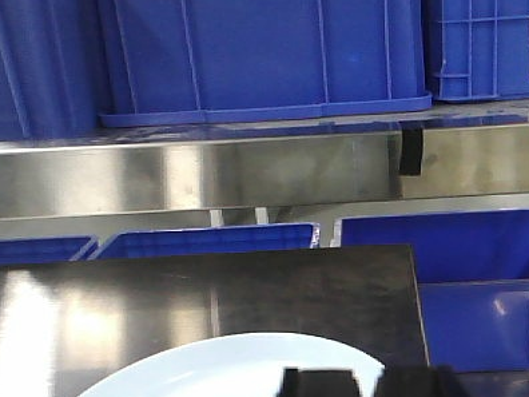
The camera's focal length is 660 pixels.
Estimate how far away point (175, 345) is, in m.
0.443
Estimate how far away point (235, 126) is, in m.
0.672
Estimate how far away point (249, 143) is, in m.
0.536
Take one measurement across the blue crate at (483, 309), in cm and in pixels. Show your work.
Actual size ≈ 29.9 cm
Edges: (479, 212), (487, 369)
Apparent size = sqrt((487 - 479)^2 + (369 - 212)^2) = 157 px
